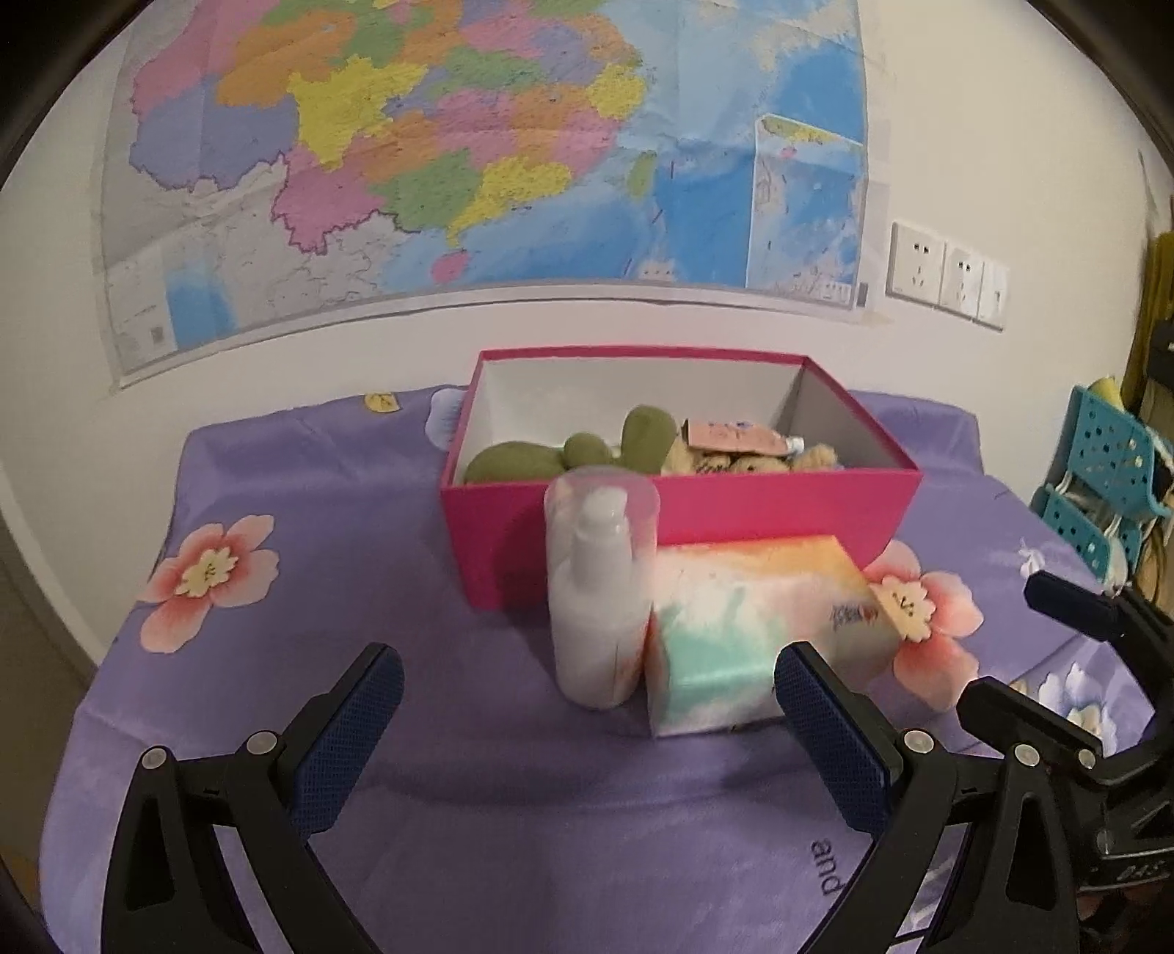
Using the camera axes x right, y down, z forward, what are the x, y, z coordinates of the big map in millimetres?
-95, -316, 282

quick one: x, y, z of the green soft toy from the camera in millimetres? axes x right, y down, z forward.
-9, -34, 240

so where's the white pump bottle relative to the camera? x, y, z please, in millimetres, axes x right, y down, z forward.
3, 28, 175

